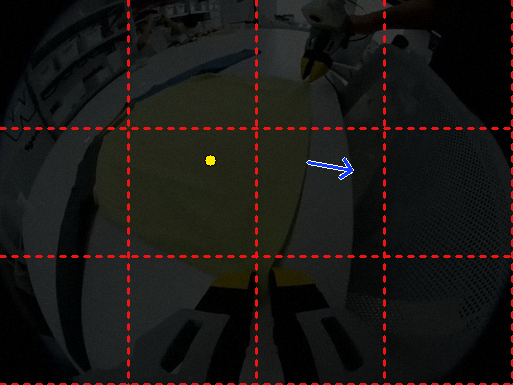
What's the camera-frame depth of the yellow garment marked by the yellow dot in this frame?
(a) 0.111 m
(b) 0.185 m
(b)
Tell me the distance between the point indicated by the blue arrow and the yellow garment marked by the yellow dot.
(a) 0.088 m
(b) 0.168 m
(b)
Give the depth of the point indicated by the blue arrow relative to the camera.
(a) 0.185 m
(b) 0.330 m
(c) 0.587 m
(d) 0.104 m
(a)
